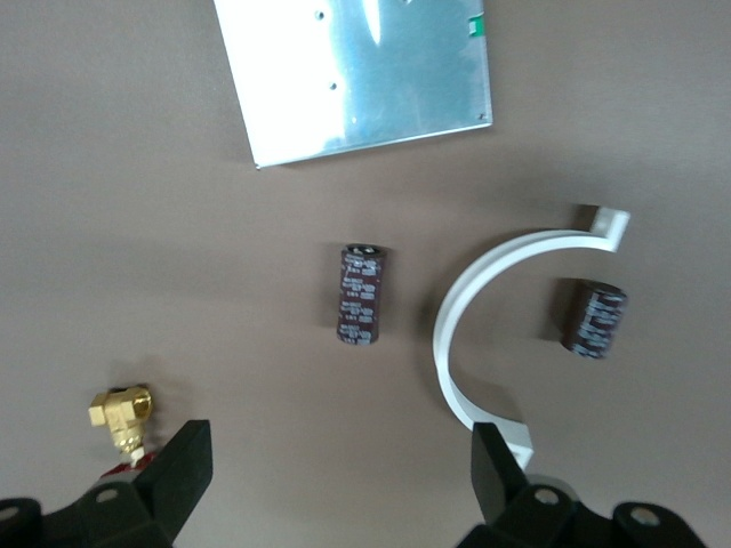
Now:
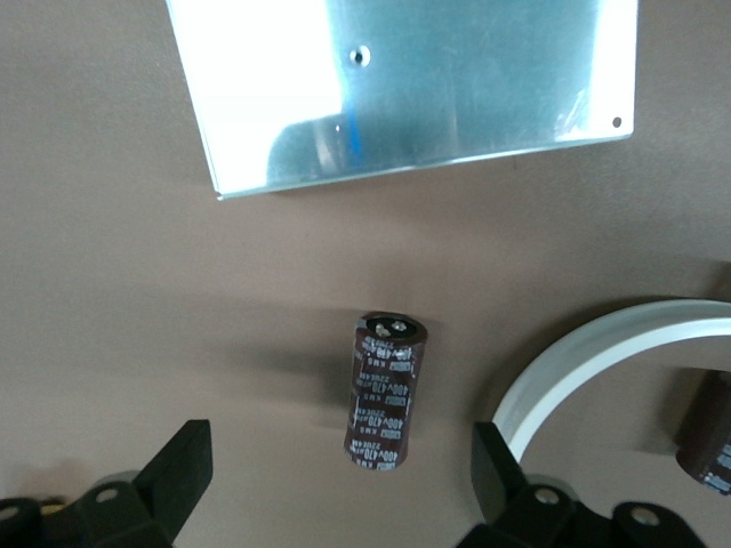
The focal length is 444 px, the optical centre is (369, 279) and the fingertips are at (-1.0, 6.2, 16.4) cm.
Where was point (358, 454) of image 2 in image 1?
[344, 334]
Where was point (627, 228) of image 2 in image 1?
[510, 184]
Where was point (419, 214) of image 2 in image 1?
[379, 177]
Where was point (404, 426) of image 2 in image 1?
[374, 314]
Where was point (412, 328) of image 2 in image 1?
[377, 251]
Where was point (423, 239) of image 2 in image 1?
[383, 194]
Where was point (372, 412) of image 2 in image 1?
[353, 304]
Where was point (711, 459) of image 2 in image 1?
[574, 333]
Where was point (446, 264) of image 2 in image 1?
[398, 210]
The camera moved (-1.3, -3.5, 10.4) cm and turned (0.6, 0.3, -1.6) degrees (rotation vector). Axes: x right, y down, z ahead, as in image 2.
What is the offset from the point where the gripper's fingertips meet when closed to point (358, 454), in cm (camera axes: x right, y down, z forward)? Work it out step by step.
Same point in image 1: (344, 334)
Lens distortion: small
With the camera's turn undone = (344, 334) rotated by (-0.6, -0.3, 1.6) degrees = (340, 338)
Shift in y = 338 - 454 = -116 px
Pixels from centre = 338 - 279 = 59 px
Depth = (focal length * move down - pixels from centre * move ahead) / shift = (444 * (-3.5) - 59 * 10.4) / (-116) = (-1554 - 613.6) / (-116) = -2167.6 / (-116) = 18.7 cm
Right of the camera = (x - centre x) * depth / focal length = (358 - 369) * 18.7 / 444 = -0.5 cm
Down from the camera = (y - centre y) * depth / focal length = (454 - 279) * 18.7 / 444 = 7.4 cm
From the fingertips = (right, down, depth) - fingertips = (-0.5, 7.4, 18.7) - (-1.0, 6.2, 16.4) = (0.5, 1.2, 2.3) cm
Would closing now pinch that exact spot? no
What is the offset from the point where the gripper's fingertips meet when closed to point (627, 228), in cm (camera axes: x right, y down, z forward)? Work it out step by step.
Same point in image 1: (510, 184)
Lens distortion: small
With the camera's turn undone = (510, 184) rotated by (-0.6, -0.3, 1.6) degrees = (510, 193)
Shift in x = 510 - 627 = -117 px
Pixels from centre = 510 - 369 = 141 px
Depth = (focal length * move right - pixels from centre * move ahead) / shift = (444 * (-1.3) - 141 * 10.4) / (-117) = (-577.2 - 1466.4) / (-117) = -2043.6 / (-117) = 17.5 cm
Right of the camera = (x - centre x) * depth / focal length = (627 - 369) * 17.5 / 444 = 10.2 cm
Down from the camera = (y - centre y) * depth / focal length = (228 - 279) * 17.5 / 444 = -2.0 cm
From the fingertips = (right, down, depth) - fingertips = (10.2, -2.0, 17.5) - (-1.0, 6.2, 16.4) = (11.2, -8.2, 1.1) cm
Would closing now pinch that exact spot? no
